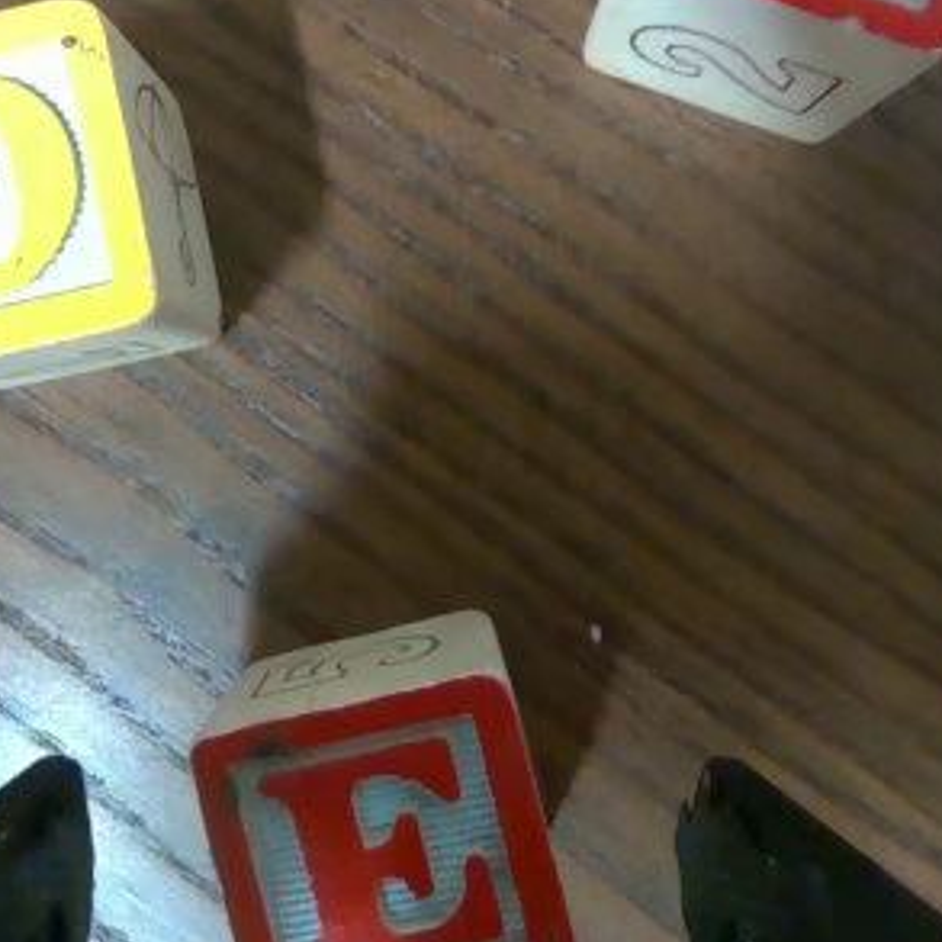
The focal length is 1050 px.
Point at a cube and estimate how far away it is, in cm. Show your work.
Location: (358, 757)
Opposite edges: (219, 869), (535, 793)
Span in pixels = √((535 - 219)² + (869 - 793)²) = 325 px
Actual span ≈ 2.9 cm
Distance from the camera = focal length · actual span / span in pixels = 1050 · 2.9 / 325 = 9.4 cm
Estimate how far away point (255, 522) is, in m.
0.124
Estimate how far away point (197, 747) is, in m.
0.094
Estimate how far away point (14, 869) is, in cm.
7.9
